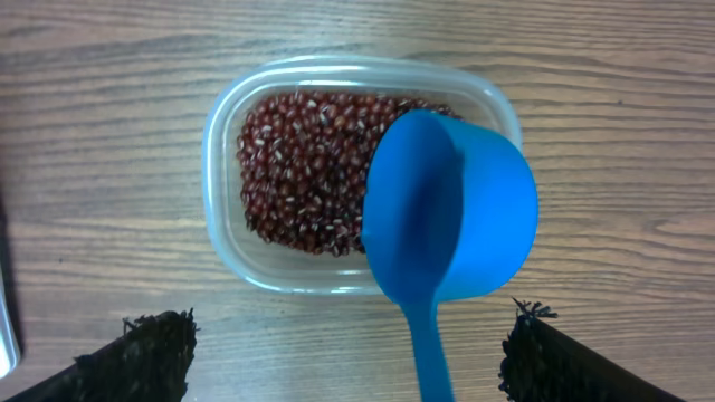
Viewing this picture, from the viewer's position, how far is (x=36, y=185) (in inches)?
9.09

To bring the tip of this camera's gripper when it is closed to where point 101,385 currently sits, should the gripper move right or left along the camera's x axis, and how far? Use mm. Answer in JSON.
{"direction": "left", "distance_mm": 43}

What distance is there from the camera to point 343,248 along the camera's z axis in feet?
0.685

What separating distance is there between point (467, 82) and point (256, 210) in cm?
12.9

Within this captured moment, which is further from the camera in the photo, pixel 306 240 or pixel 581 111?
pixel 581 111

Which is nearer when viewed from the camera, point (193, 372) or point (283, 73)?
point (283, 73)

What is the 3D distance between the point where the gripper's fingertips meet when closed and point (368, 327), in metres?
0.193

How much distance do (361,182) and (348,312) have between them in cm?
12.0

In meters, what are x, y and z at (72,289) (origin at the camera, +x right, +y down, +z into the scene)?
(-0.195, 0.063, 0.248)

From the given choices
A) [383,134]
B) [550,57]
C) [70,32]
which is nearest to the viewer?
[383,134]

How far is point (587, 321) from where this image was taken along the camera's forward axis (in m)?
0.297

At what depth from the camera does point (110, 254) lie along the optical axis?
0.245m

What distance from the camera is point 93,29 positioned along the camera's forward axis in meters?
0.216

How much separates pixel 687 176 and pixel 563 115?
0.119 m

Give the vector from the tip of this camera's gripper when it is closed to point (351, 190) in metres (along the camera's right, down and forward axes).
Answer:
(-0.002, -0.040, 0.105)

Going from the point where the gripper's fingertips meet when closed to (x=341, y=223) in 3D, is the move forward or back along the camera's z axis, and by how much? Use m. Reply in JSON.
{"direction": "forward", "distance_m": 0.109}

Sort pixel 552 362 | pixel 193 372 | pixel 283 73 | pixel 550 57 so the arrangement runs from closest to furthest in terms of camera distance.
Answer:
1. pixel 552 362
2. pixel 283 73
3. pixel 550 57
4. pixel 193 372

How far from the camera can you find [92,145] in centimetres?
22.9

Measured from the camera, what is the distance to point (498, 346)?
293 mm

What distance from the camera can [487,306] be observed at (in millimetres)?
285

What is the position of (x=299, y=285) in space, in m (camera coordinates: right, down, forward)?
(-0.028, 0.044, 0.187)

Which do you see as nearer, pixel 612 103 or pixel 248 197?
pixel 248 197

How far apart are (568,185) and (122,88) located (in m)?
0.314

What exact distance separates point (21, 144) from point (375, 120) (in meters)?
0.222

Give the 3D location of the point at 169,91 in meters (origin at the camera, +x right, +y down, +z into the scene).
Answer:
(-0.117, -0.068, 0.228)

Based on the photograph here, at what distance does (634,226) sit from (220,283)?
319 mm

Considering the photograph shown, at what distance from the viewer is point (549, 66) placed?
0.817 ft
